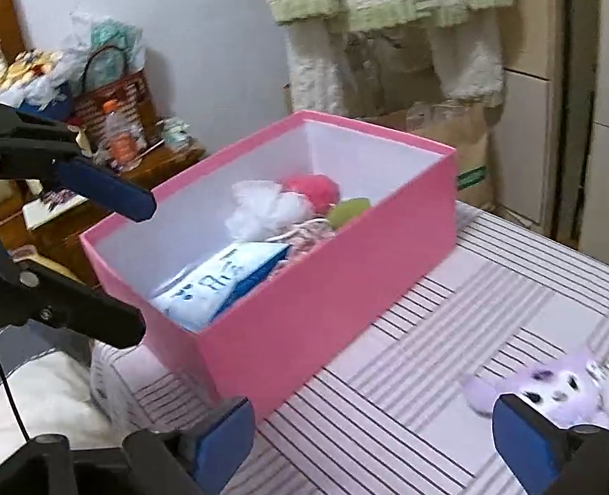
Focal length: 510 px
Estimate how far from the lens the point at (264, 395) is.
37.1 centimeters

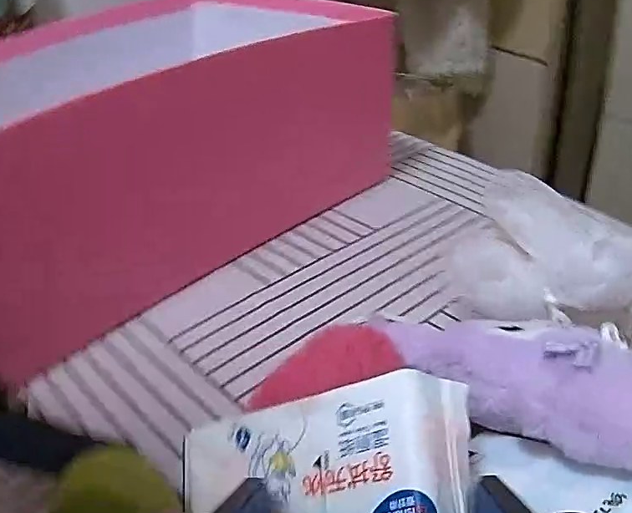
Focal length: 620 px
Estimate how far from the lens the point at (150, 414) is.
23.4 centimeters

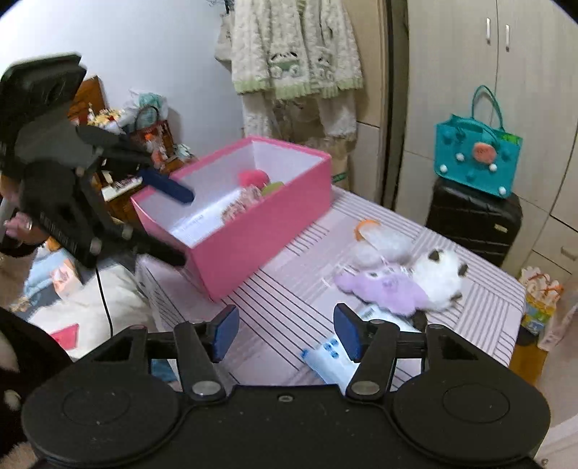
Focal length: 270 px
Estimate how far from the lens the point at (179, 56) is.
109.3 centimeters

